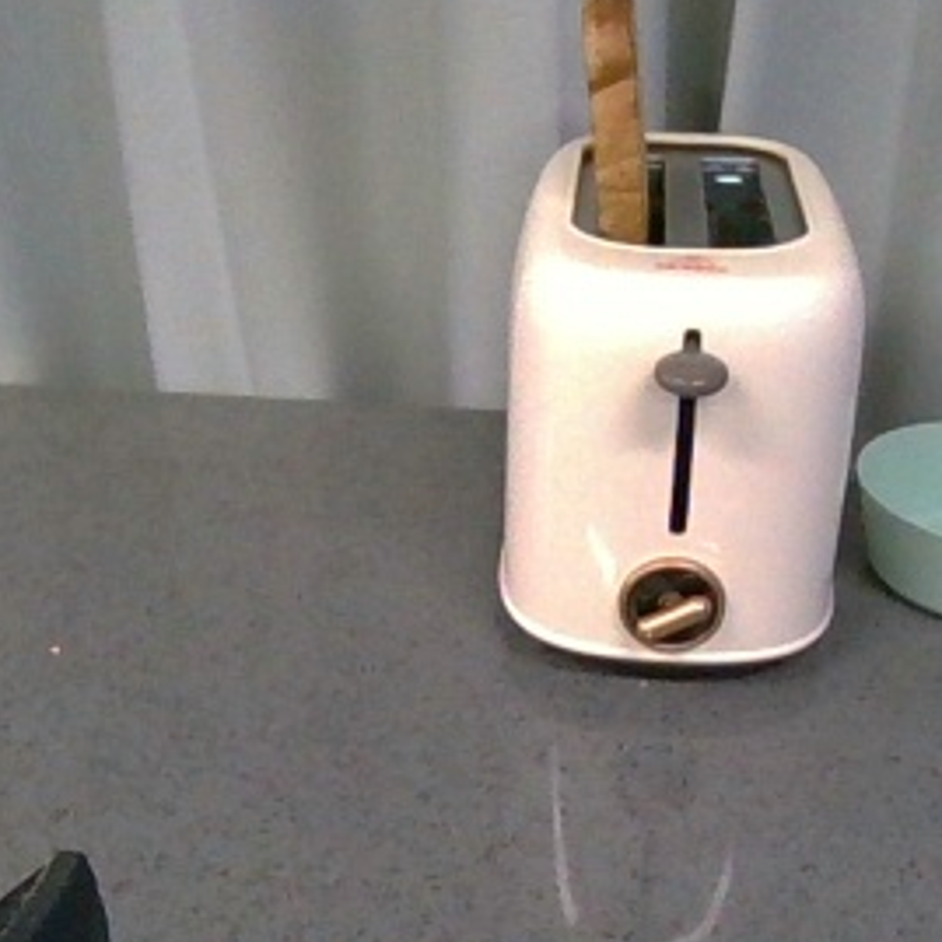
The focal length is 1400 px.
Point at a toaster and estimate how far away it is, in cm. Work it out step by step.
Location: (684, 362)
Endpoints: (508, 393), (851, 407)
Apparent span = sqrt((851 - 508)**2 + (407 - 393)**2) = 343 px
True span ~ 12.3 cm
Depth = focal length * true span / apparent span = 1400 * 12.3 / 343 = 50.2 cm
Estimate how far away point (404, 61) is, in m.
0.696
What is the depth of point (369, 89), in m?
0.712
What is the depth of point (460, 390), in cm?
78.1
